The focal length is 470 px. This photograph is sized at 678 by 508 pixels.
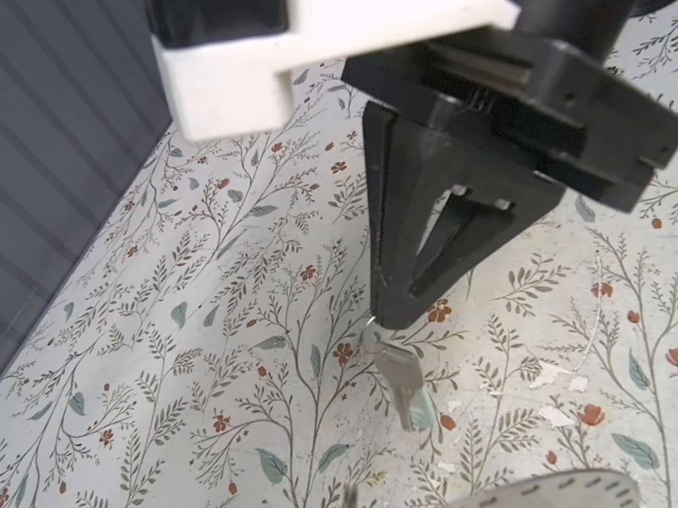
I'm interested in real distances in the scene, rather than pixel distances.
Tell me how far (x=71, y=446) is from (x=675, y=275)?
47.2cm

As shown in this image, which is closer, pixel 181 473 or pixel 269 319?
pixel 181 473

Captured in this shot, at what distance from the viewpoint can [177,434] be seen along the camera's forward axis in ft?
1.169

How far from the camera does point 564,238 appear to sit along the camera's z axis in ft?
1.109

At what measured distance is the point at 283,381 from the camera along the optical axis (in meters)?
0.351

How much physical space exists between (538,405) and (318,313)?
6.93 inches

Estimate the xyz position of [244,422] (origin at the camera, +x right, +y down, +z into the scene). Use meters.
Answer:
(-0.071, 0.118, 0.341)

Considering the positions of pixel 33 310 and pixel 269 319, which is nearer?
pixel 269 319

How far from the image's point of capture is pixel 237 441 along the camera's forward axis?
0.332 meters

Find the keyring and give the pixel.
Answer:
(570, 501)

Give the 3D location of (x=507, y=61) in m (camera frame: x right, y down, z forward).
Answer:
(0.043, -0.045, 0.125)

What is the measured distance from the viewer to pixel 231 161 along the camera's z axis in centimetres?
58.3

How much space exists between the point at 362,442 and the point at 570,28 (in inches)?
9.47

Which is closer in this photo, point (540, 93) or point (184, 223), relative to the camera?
point (540, 93)

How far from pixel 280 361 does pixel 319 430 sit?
0.068 m

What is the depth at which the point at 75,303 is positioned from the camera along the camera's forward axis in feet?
1.720

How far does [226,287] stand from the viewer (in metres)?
0.443

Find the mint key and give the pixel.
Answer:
[402, 377]

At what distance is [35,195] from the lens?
0.574 meters
